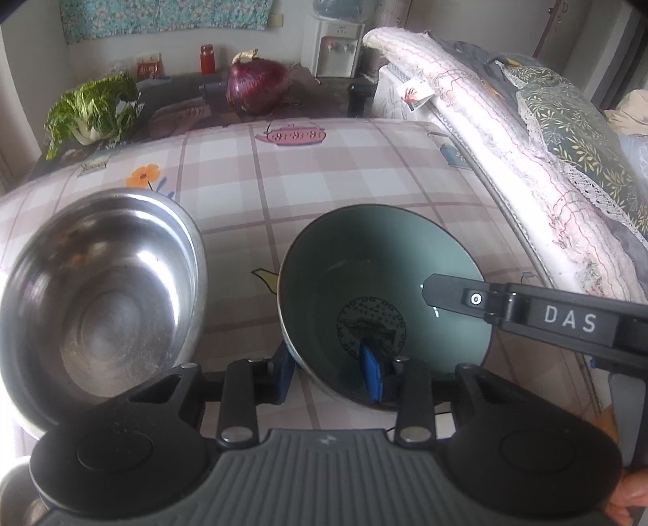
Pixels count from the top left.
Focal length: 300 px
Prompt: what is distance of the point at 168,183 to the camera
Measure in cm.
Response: about 24.1 cm

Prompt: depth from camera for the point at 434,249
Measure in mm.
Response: about 165 mm

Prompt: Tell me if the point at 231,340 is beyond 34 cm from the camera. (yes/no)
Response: no

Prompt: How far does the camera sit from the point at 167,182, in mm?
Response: about 242 mm

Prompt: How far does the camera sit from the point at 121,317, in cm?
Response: about 17.0 cm

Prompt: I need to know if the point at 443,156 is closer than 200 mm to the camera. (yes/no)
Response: no

